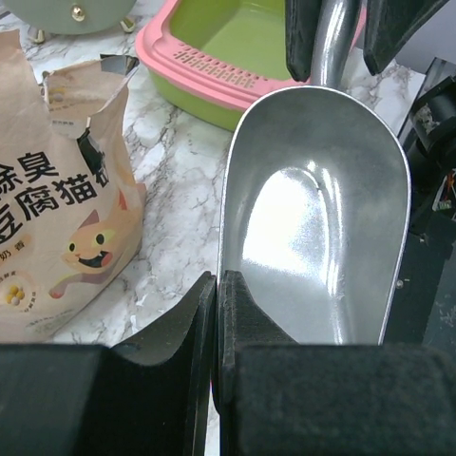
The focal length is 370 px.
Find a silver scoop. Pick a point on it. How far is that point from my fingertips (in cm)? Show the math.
Where the fingertips would meet: pixel (220, 279), depth ≈ 14.9 cm
Silver scoop: pixel (313, 227), depth ≈ 18.5 cm
Forward = object depth − fingertip depth = 18.5 − 14.9 = 3.6 cm
Right of the fingertips ≈ 4.5 cm
Down from the fingertips ≈ -2.1 cm
Total distance = √(forward² + right² + down²) = √(3.6² + 4.5² + (-2.1)²) = 6.1 cm
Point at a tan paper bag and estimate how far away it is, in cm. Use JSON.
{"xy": [37, 208], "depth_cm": 28.9}
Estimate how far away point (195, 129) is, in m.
0.562
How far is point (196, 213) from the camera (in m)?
0.489
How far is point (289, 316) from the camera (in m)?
0.164
